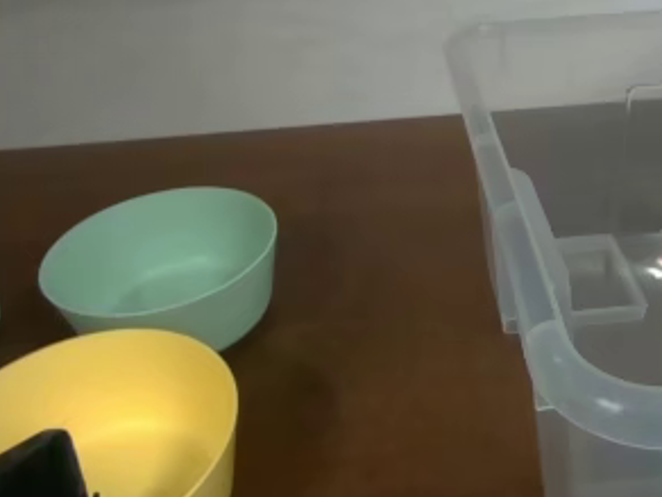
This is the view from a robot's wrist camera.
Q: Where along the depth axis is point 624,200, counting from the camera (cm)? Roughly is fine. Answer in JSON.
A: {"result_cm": 41}
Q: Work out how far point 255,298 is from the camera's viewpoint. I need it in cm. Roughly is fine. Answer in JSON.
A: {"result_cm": 39}
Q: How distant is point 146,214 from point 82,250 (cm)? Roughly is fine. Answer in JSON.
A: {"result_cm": 4}
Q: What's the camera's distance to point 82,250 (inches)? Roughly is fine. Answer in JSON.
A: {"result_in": 16}
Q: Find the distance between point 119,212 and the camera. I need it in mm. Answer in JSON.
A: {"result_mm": 430}
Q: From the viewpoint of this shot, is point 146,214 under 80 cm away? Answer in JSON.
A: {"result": true}
